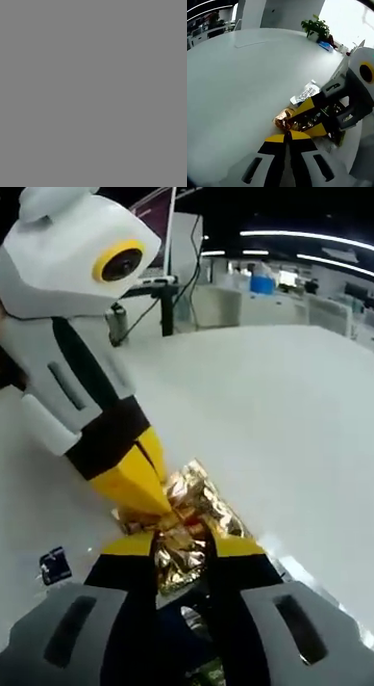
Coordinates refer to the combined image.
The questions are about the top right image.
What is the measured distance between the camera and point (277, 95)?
0.576 feet

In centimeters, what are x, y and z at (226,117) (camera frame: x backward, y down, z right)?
(-12.2, 4.4, -9.8)

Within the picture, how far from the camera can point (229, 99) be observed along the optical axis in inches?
5.71

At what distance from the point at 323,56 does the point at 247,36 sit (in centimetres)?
54.2

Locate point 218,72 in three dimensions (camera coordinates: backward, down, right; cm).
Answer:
(-18.6, -6.2, -18.4)

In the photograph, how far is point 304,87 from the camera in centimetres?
20.5

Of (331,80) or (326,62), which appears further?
(326,62)

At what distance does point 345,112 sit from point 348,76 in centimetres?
6.1

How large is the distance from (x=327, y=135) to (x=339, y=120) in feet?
0.205

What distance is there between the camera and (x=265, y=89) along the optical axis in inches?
7.06

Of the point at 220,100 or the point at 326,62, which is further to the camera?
the point at 326,62

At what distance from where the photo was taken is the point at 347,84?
10.3 centimetres

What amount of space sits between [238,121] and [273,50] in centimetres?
30.4

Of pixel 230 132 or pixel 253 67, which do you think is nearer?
pixel 230 132

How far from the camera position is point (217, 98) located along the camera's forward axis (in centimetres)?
14.0

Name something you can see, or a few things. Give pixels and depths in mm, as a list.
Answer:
- white sachet (305, 93): 190 mm

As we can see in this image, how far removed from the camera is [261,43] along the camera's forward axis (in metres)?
0.370

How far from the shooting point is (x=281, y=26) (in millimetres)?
2147
